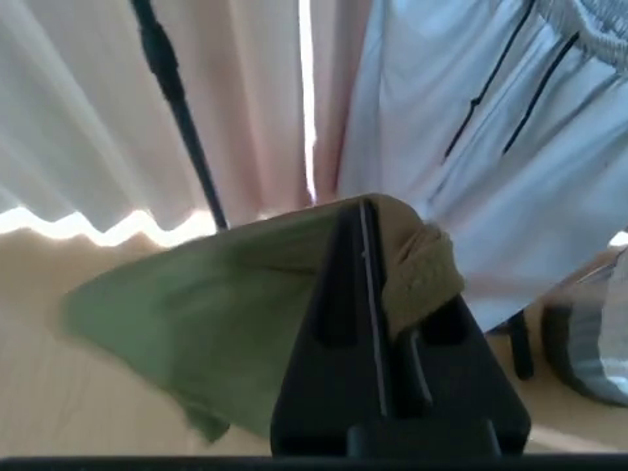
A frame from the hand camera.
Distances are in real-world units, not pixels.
Please compute the straight-line distance between the spot at x=104, y=209 and the spot at x=21, y=428. A rough figure will do.
Close to 574 mm.
What's the range from the camera to the spot at x=445, y=140? A rough figure will do.
554 mm from the camera.
Which is closer to where the photo was taken from, the spot at x=21, y=428 or the spot at x=41, y=37?
the spot at x=41, y=37
